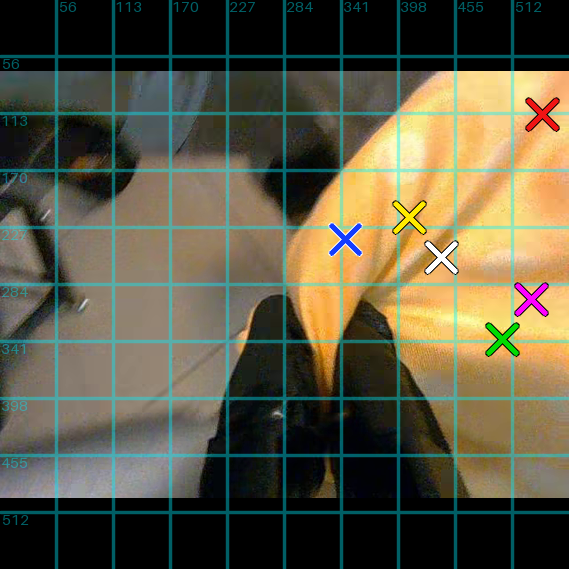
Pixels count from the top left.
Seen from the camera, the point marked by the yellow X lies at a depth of 7.8 centimeters.
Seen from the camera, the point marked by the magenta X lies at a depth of 8.6 centimeters.
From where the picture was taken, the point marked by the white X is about 8.7 centimeters away.
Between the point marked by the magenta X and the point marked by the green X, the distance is 1.2 centimeters.
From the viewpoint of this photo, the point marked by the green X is 8.6 centimeters away.
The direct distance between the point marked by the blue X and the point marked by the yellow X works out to 1.6 centimeters.
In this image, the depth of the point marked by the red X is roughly 7.8 centimeters.
